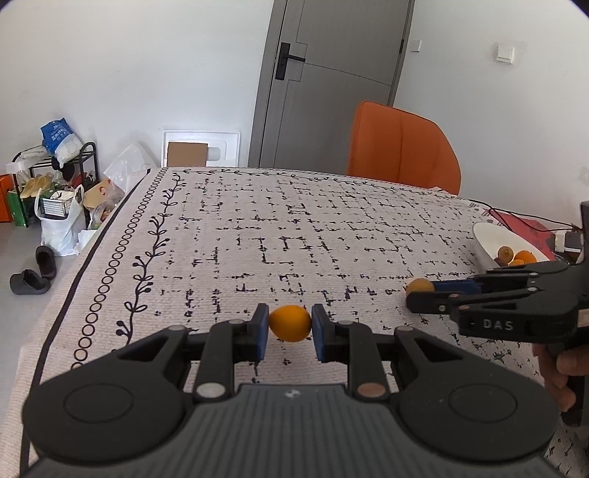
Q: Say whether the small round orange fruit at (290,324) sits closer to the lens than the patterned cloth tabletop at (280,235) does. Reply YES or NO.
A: YES
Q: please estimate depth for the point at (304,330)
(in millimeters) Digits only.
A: 135
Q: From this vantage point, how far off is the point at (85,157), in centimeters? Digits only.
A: 119.4
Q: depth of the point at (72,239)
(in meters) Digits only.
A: 1.132
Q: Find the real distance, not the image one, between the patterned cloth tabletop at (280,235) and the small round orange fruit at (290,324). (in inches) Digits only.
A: 6.3
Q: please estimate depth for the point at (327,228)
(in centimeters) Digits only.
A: 31.8
